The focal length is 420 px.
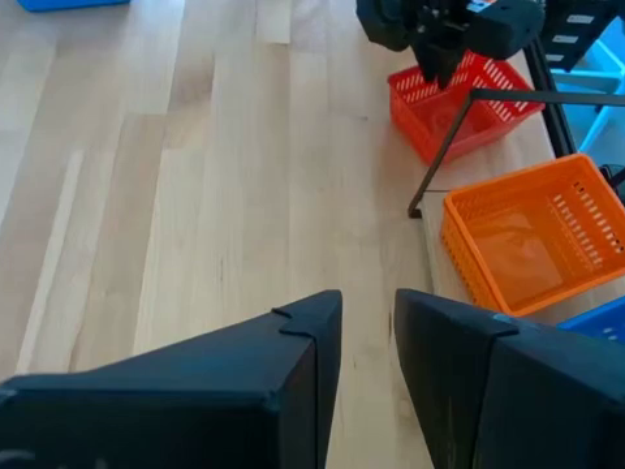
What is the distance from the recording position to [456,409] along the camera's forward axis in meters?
0.069

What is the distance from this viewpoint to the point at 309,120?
19.44 inches

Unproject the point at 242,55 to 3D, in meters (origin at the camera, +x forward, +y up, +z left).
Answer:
(0.524, 0.220, 0.085)

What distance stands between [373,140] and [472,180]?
0.406ft

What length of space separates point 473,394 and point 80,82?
1.774 feet

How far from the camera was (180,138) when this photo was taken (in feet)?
1.523

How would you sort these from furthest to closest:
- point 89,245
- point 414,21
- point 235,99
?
point 235,99 > point 89,245 > point 414,21

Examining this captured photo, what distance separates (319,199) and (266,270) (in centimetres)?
9.7

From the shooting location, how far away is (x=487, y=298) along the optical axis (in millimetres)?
342

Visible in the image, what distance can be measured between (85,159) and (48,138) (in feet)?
0.152

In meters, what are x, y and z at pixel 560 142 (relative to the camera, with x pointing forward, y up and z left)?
(0.508, 0.114, -0.308)

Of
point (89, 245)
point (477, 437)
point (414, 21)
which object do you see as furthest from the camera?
point (89, 245)

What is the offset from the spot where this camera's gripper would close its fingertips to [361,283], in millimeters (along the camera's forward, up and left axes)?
(310, -29, -34)

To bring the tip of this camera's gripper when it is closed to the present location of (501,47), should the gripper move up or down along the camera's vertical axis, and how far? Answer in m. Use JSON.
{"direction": "up", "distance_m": 0.173}

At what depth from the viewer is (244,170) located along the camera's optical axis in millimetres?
457

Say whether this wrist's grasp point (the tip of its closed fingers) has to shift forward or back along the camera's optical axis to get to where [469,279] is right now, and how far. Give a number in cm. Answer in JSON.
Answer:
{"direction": "forward", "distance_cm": 26.3}

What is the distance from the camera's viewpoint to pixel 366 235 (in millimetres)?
441

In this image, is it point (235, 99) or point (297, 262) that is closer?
point (297, 262)

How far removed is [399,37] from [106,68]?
339 millimetres

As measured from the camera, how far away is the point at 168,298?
392mm

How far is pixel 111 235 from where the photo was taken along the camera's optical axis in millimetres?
411

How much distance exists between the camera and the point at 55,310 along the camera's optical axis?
37.7 cm

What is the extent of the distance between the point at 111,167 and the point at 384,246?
0.294 meters

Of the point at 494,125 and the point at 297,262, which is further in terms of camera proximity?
the point at 494,125

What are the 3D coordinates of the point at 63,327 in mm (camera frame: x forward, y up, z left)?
(372, -81, 216)

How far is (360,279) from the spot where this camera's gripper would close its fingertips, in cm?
31.5

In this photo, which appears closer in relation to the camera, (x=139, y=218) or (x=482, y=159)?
(x=139, y=218)
